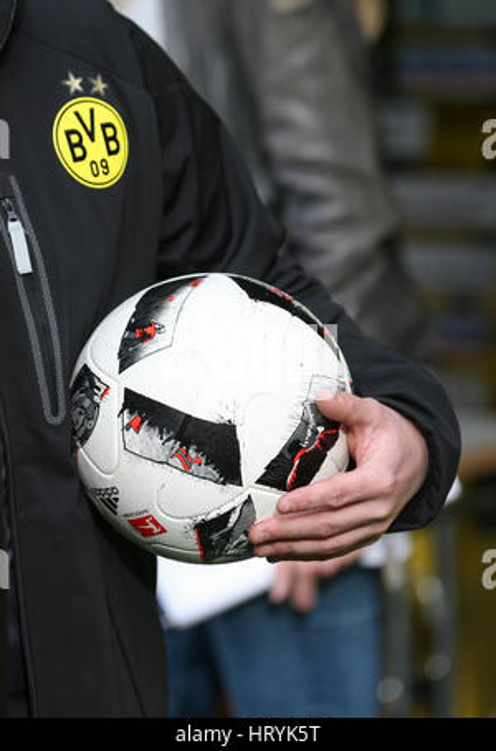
Q1. 0.5m wide hole, the soccer ball located at 204,412 pass or not
True or false?
A1. true

Q2. Do you know how wide the black and yellow logo located at 91,141 is? In m, please. Reply in plain English.
A2. The physical width of the black and yellow logo located at 91,141 comes out to 0.07m.

Q3. How far does the camera sit from the soccer ball located at 204,412? In m, please. Reply in plain English.
A3. In camera coordinates, the soccer ball located at 204,412 has a depth of 1.36m.

Q4. Distance of the black and yellow logo located at 91,141 from the lens? In m, please. Reply in plain English.
A4. Seen from the camera, the black and yellow logo located at 91,141 lies at a depth of 1.40m.

